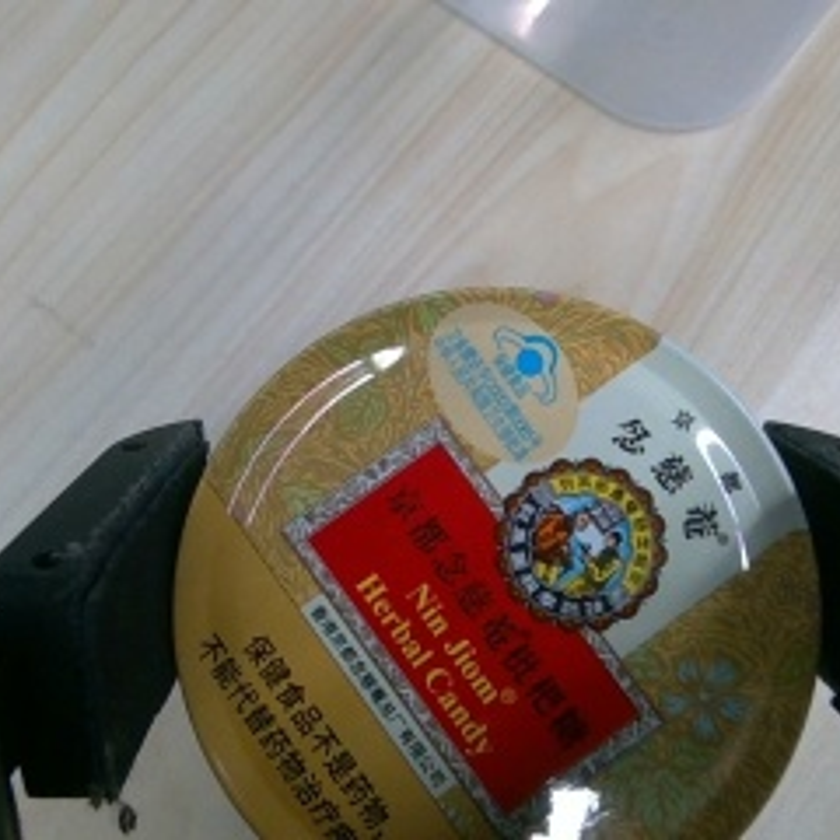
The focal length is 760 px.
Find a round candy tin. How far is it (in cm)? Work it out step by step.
Location: (498, 600)
Edges: (180, 565), (813, 565)
Size in pixels = 813 - 180 = 633 px
True size ≈ 6.4 cm
Distance = focal length · true size / size in pixels = 760 · 6.4 / 633 = 7.7 cm
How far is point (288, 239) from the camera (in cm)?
17.7
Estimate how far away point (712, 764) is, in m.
0.073
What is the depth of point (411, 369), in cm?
7.7
